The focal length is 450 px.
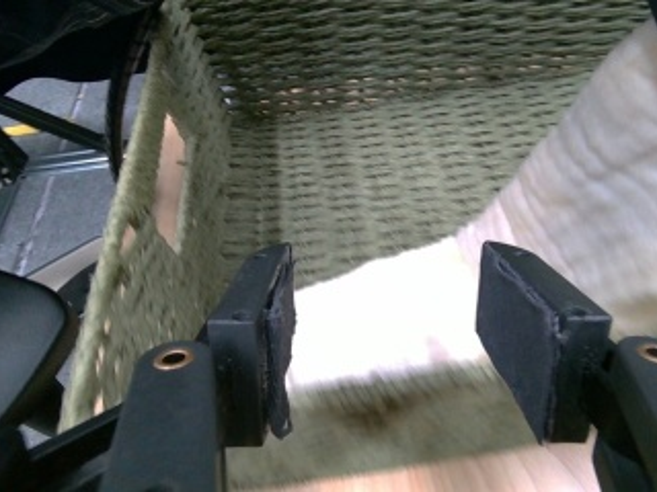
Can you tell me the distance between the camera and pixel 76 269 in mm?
1057

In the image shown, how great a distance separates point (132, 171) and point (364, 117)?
204 mm

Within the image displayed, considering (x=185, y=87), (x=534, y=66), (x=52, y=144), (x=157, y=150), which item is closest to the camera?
(x=157, y=150)

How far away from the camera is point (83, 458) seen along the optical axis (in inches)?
2.62

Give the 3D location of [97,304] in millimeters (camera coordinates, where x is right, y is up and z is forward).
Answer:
(-74, -19, 147)

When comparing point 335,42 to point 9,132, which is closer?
point 335,42

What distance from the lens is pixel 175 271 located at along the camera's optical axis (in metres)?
0.20

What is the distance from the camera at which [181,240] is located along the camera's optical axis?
217 millimetres

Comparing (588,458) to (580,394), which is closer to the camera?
(580,394)

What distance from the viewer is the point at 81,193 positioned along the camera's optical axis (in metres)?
1.23

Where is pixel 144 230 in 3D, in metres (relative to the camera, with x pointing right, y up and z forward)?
(-0.072, 0.006, 0.179)

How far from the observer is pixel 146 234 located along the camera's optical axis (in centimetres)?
18.0

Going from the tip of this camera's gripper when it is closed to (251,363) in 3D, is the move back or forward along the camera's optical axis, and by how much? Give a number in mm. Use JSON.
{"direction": "back", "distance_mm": 40}

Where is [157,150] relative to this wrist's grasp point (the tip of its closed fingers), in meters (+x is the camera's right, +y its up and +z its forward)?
(-0.090, 0.049, 0.090)

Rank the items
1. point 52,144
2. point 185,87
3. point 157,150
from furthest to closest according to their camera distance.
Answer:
point 52,144 > point 185,87 > point 157,150

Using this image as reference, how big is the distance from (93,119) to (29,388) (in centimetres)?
134.5

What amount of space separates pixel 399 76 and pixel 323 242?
145mm

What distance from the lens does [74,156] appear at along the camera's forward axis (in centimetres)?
130.6

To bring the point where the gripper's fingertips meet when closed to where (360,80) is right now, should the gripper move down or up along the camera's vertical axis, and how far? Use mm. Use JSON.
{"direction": "up", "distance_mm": 129}

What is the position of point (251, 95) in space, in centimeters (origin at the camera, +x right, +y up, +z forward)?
(-5.6, 11.1, 33.1)

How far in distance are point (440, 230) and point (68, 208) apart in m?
1.20

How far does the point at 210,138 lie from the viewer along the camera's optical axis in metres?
0.29

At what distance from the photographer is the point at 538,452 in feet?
0.68

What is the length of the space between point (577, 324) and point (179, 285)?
174mm

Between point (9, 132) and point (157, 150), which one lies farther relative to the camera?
point (9, 132)

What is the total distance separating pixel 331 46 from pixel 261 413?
0.28 metres

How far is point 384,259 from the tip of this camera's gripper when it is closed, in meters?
0.15
